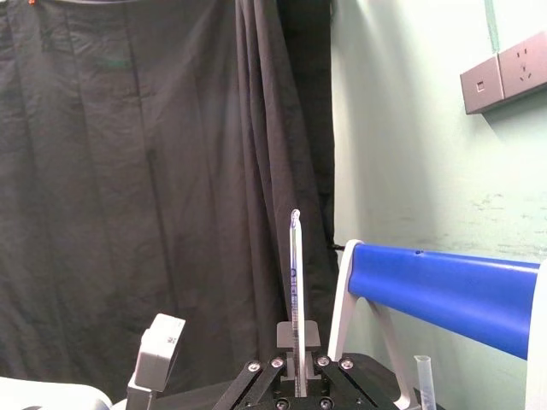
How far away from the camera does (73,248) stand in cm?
110.7

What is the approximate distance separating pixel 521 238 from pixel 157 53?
116.6 centimetres

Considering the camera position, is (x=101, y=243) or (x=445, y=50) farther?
(x=101, y=243)

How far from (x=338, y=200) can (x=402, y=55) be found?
61.1cm

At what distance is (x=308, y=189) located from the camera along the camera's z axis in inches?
35.73

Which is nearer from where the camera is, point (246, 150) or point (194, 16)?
point (246, 150)

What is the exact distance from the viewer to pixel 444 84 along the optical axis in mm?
780

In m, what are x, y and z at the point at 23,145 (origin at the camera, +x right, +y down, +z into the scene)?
(-0.847, -0.217, 1.115)

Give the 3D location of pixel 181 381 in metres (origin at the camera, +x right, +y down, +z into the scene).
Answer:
(-0.318, 0.572, 1.117)

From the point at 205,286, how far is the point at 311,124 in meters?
0.656

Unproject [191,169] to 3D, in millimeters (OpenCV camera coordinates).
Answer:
(-289, -138, 1135)

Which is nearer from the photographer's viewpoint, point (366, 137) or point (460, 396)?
point (460, 396)

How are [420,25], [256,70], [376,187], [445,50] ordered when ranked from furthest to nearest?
[376,187] > [256,70] > [420,25] > [445,50]

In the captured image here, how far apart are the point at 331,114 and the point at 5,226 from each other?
115.6 cm

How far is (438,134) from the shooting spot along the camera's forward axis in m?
0.821

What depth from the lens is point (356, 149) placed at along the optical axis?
1.190m

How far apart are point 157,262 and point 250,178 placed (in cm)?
43.4

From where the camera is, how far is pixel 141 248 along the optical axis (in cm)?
111.8

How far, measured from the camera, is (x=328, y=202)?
114.9 cm

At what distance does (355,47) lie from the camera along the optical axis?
1.120 metres

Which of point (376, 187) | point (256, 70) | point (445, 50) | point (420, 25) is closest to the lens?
point (445, 50)

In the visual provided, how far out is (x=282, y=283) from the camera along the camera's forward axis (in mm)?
961

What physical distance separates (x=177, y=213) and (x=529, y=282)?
3.362ft
